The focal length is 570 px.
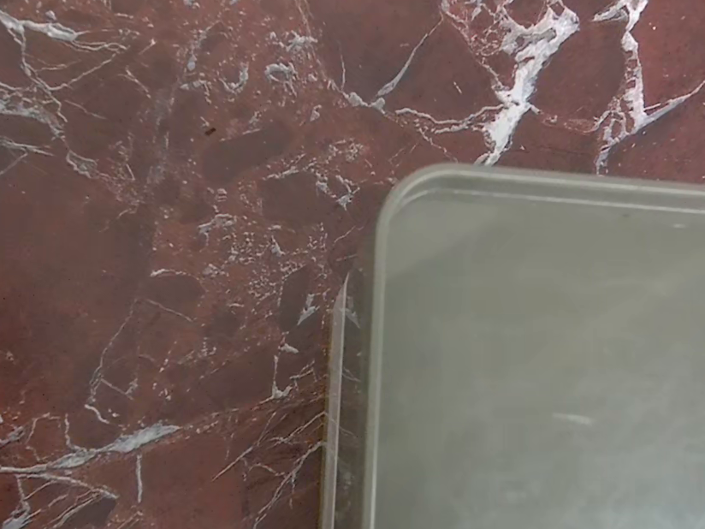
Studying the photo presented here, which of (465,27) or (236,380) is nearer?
(236,380)

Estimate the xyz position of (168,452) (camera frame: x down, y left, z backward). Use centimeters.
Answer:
(9.1, 9.5, -29.8)

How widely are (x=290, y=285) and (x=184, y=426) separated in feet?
0.290

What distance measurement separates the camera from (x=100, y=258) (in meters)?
0.309

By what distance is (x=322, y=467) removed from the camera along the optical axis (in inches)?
11.90

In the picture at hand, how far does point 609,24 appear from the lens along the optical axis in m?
0.352

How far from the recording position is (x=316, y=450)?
30.4 centimetres

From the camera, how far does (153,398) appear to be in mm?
301

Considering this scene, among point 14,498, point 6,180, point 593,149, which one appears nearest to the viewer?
point 14,498

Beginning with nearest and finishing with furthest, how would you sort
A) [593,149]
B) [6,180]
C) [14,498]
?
[14,498]
[6,180]
[593,149]

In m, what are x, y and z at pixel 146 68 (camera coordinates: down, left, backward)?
(-0.102, 0.114, -0.325)

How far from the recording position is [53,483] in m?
0.292

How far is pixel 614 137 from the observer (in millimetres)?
342

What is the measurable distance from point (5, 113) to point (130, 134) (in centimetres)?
6.7

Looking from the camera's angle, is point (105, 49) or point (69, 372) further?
point (105, 49)

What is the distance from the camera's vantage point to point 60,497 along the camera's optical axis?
291 millimetres

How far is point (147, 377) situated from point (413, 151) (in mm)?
186

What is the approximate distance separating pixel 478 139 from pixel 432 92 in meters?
0.037

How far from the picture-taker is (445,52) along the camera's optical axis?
341 mm

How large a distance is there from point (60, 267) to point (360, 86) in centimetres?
18.8

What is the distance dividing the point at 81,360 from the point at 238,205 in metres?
0.112

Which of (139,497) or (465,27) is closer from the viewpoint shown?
(139,497)

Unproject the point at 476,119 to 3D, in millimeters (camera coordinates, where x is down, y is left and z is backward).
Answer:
(-79, -73, -337)
